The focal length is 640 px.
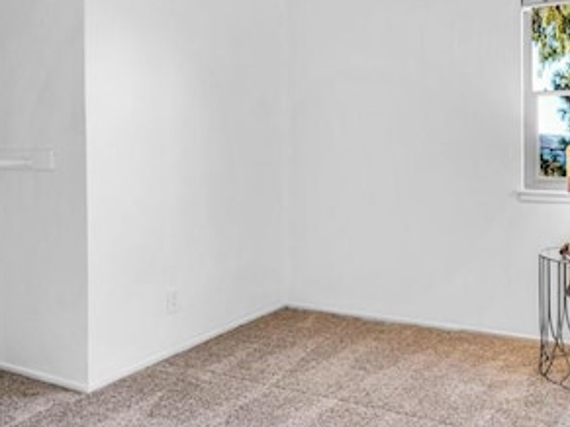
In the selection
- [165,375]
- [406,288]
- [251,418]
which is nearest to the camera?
[251,418]

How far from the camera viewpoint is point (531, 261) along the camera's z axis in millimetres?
3572

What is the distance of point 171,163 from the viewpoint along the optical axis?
355 centimetres

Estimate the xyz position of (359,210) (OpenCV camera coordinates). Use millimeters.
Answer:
(497, -27, 4168)

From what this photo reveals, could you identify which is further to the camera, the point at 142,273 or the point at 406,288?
the point at 406,288

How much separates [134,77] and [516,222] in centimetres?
225

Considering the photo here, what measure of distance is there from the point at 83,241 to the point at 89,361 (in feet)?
1.81

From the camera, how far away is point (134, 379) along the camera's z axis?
10.8 feet

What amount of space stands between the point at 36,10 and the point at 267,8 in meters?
1.54

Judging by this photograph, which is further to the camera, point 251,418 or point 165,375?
point 165,375

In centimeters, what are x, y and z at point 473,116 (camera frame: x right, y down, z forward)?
(112, -58, 367)

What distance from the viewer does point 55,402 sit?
3048mm

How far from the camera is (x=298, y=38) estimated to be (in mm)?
4307

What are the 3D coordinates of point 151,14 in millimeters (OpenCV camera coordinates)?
(-690, -1048, 3343)

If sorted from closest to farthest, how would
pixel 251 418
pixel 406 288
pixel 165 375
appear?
pixel 251 418 < pixel 165 375 < pixel 406 288

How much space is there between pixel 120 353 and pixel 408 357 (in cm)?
146

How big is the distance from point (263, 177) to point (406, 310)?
4.15 feet

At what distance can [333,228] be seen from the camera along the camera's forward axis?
14.1ft

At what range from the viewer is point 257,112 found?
4160 mm

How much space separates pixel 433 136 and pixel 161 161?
1.62m

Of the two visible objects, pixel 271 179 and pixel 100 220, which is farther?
pixel 271 179

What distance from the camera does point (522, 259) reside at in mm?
3610

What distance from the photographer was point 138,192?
336 cm
